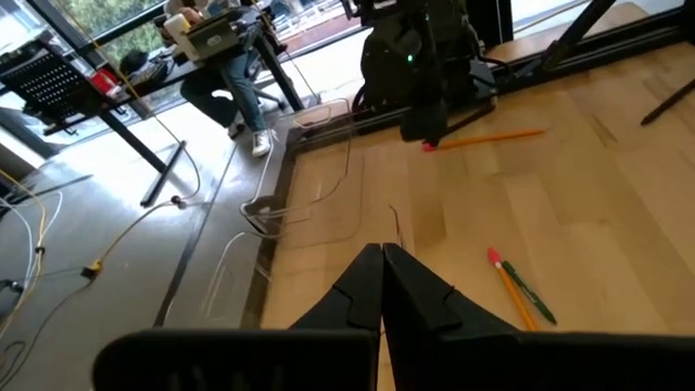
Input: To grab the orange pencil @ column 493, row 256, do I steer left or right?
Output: Right.
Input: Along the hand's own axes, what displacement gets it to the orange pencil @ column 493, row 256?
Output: Right by 6.7 inches, then down by 6.5 inches, then forward by 11.7 inches.
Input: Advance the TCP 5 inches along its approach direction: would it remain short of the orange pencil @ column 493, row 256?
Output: Yes.
